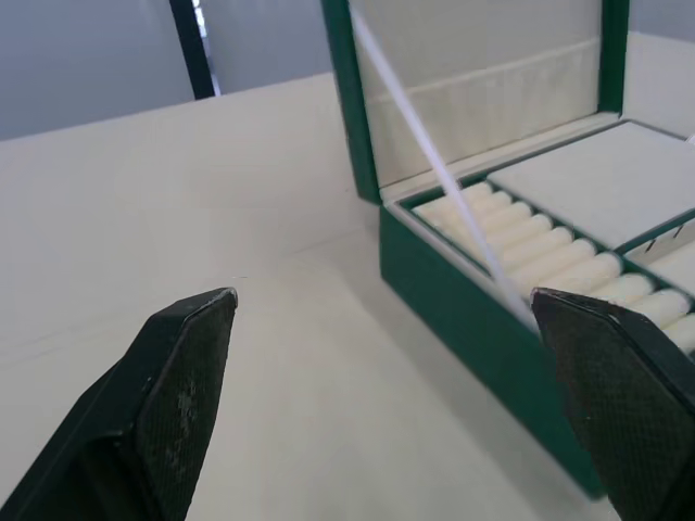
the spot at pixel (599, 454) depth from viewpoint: 3.0 in
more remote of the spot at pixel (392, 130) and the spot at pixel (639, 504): the spot at pixel (392, 130)
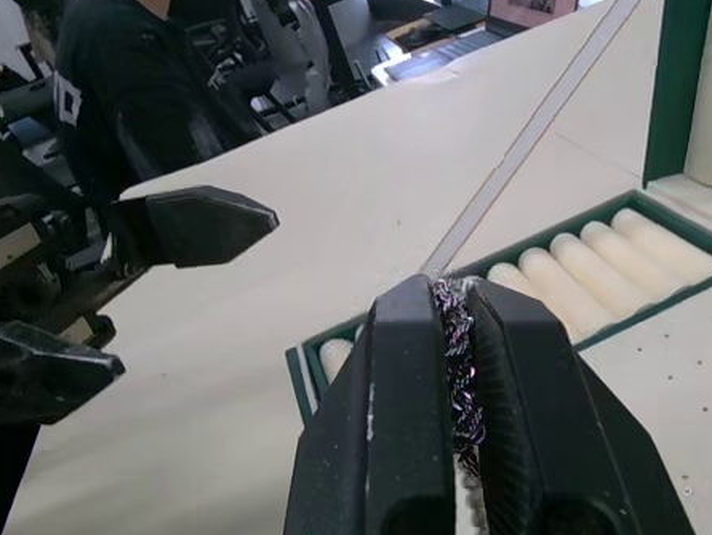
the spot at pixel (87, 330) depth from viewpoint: 8.6 in
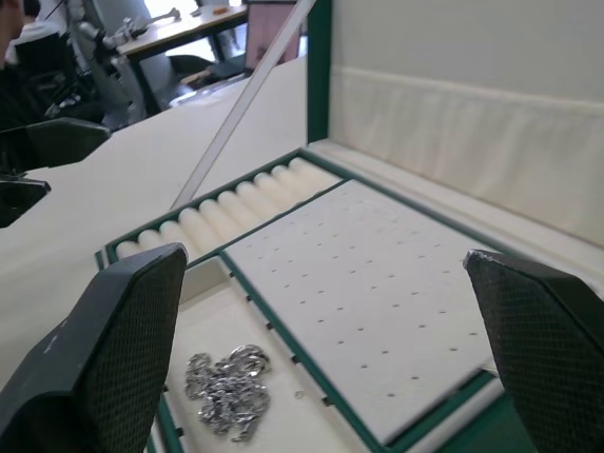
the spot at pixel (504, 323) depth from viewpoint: 3.4 in
